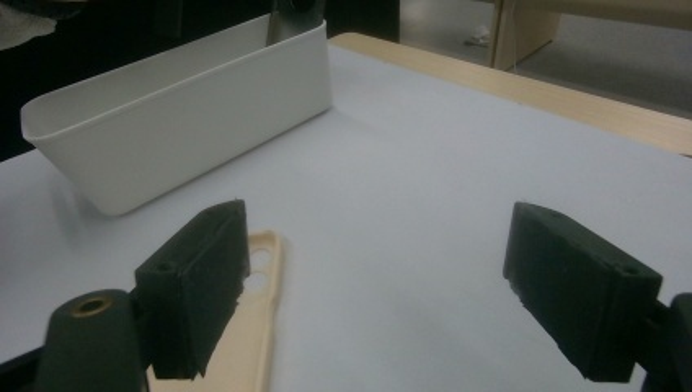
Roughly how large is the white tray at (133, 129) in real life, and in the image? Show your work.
Physical size: about 25.6 cm
Opposite edges: (55, 164), (327, 66)
Apparent size = sqrt((327 - 55)^2 + (164 - 66)^2) = 289 px
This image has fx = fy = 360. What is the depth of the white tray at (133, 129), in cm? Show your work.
Distance from the camera = focal length * physical size / apparent size = 360 * 25.6 / 289 = 31.9 cm
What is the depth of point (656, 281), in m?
0.06
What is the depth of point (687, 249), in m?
0.23
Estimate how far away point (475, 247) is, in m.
0.25
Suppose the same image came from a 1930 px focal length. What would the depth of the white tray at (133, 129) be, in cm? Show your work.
Distance from the camera = focal length * physical size / apparent size = 1930 * 25.6 / 289 = 171.0 cm
